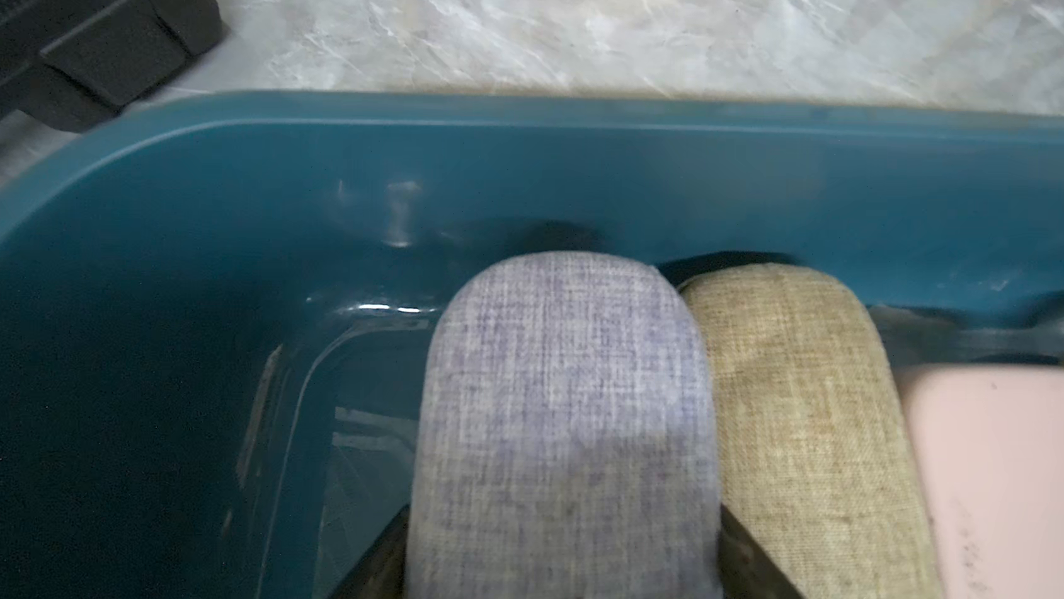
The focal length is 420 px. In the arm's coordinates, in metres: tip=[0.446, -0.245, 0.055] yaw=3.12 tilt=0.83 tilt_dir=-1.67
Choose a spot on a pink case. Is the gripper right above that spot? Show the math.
Pink case: at (1049, 524)
Going straight down, the gripper lands at: (562, 531)
Gap right in the image: about 0.123 m
Gap up in the image: about -0.001 m
Image right, in the arm's axes = (cos(yaw), sin(yaw)) = (cos(3.12), sin(3.12)) = (-1.000, 0.022)
Image up, in the arm's axes = (-sin(yaw), cos(yaw)) = (-0.022, -1.000)
Move = gap right * image right + gap up * image up = 0.123 * (-1.000, 0.022) + (-0.001) * (-0.022, -1.000) = (-0.123, 0.004) m
Goal = tip + move = (0.446, -0.245) + (-0.123, 0.004) = (0.323, -0.241) m
Distance to move = sqrt((-0.123)^2 + 0.004^2) = 0.123 m
Lined up (within 0.02 m)? 0.123 >= 0.02, so no
